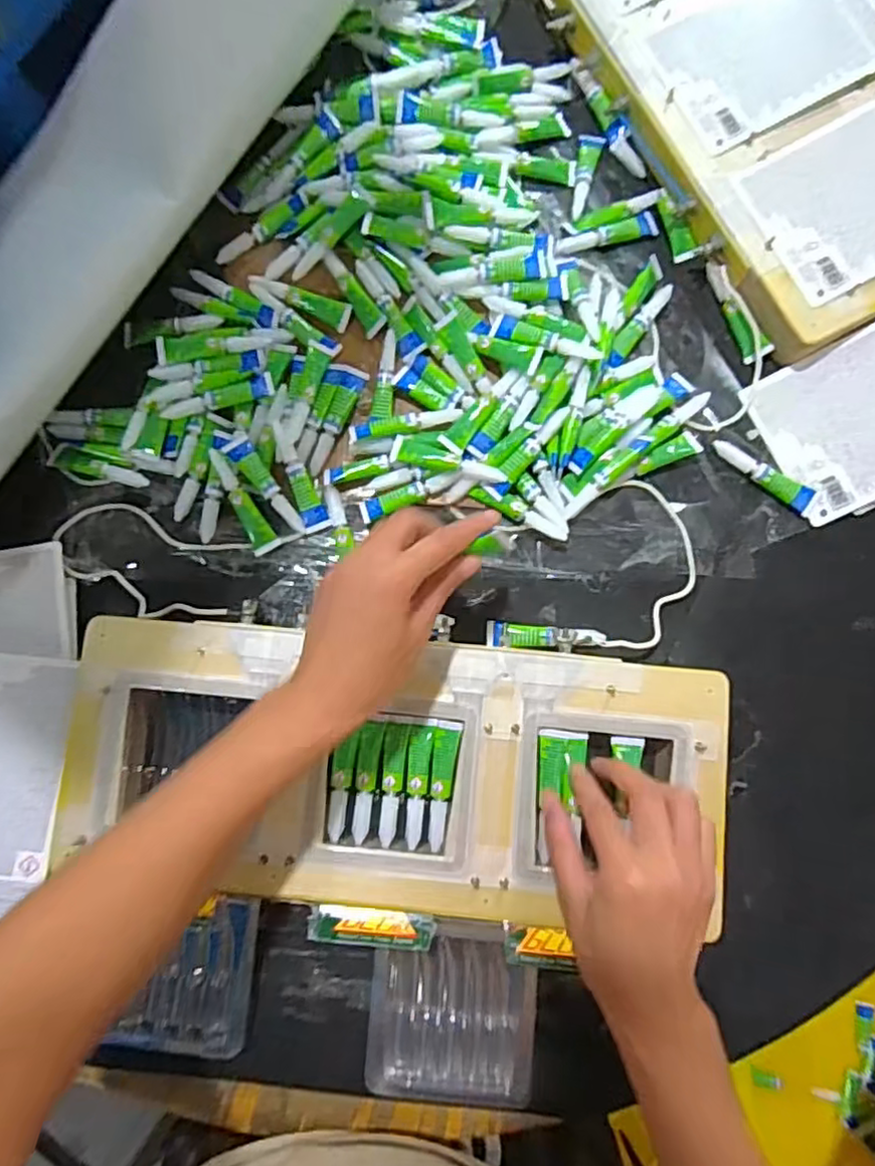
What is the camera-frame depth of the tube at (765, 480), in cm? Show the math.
Opposite edges: (712, 449), (812, 505)
True span across the view ≈ 8.4 cm
Span in the image = √((812 − 712)² + (505 − 449)²) = 115 px
Focal length ≈ 660 px
Depth = focal length × true span ÷ span in the image = 660 × 8.4 ÷ 115 = 48.2 cm
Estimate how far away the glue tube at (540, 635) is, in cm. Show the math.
Opposite edges: (486, 633), (604, 643)
True span across the view ≈ 8.3 cm
Span in the image = √((604 − 486)² + (643 − 633)²) = 118 px
Depth = focal length × true span ÷ span in the image = 660 × 8.3 ÷ 118 = 46.4 cm
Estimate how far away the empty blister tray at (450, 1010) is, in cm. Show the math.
Opposite edges: (445, 933), (445, 1102)
True span across the view ≈ 11.0 cm
Span in the image = 1102 − 933 = 169 px
Depth = focal length × true span ÷ span in the image = 660 × 11.0 ÷ 169 = 43.0 cm
